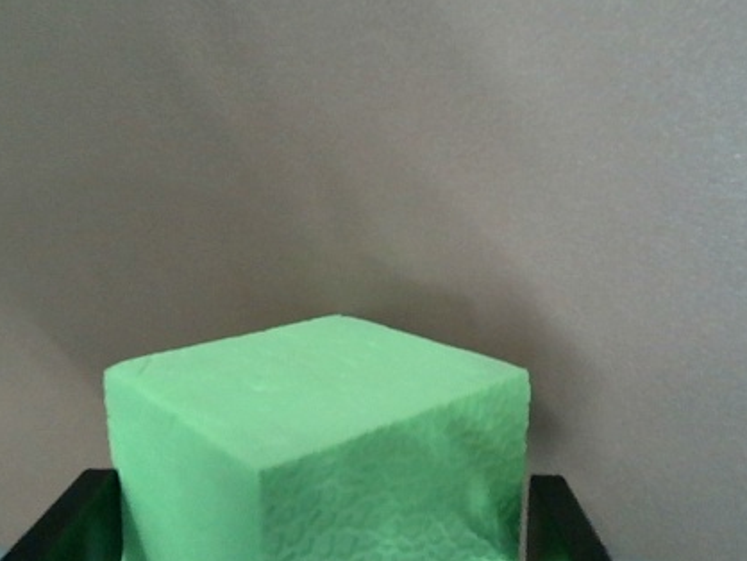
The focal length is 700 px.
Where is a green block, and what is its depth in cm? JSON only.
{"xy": [322, 470], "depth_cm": 11.0}
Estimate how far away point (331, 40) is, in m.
0.158
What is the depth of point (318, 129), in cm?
16.3
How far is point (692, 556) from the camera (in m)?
0.166
